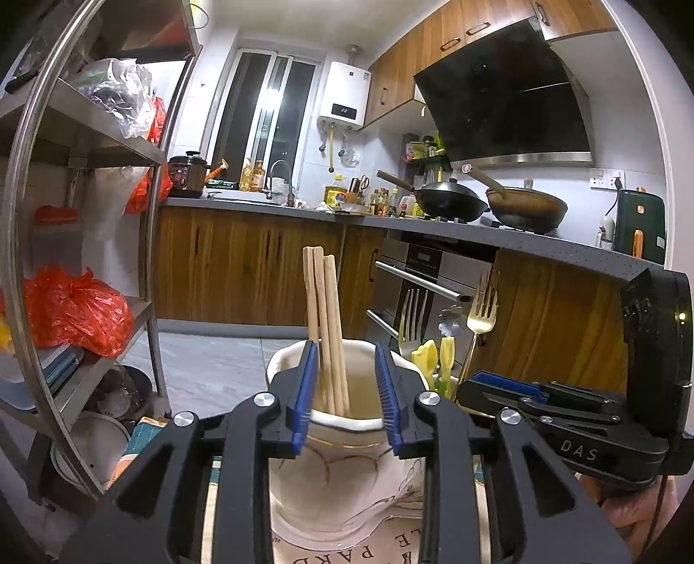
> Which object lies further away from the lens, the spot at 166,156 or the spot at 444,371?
spot at 166,156
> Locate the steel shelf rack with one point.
148,237
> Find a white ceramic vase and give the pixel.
342,482
